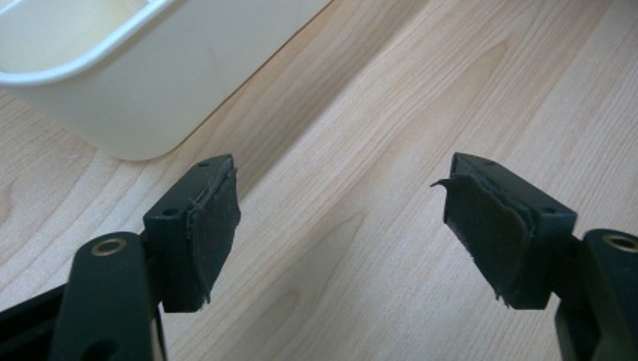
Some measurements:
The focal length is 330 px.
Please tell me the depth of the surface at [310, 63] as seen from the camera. 18.4 cm.
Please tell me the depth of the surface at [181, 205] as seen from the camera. 7.5 cm.
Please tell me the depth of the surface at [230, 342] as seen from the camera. 13.9 cm.
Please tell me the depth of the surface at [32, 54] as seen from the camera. 17.2 cm.
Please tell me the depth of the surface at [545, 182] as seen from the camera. 17.4 cm.
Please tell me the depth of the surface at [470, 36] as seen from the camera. 20.0 cm.
